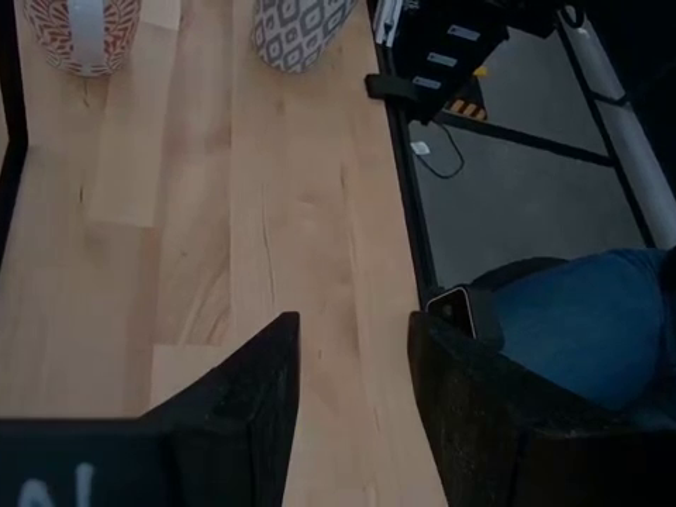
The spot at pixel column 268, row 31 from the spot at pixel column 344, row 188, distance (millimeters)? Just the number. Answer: 142
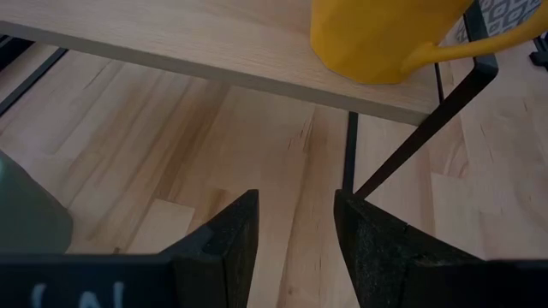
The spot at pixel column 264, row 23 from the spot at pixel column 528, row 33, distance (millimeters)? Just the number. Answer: 141
